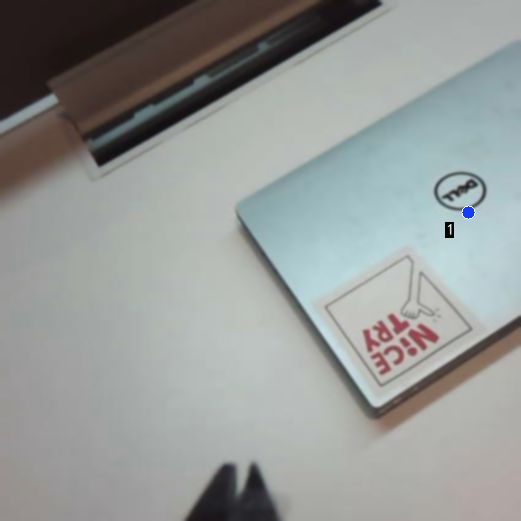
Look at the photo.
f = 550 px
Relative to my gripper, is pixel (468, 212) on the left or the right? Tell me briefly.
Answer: Right, as far as I can tell.
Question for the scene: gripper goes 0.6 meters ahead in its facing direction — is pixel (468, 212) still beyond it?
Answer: No.
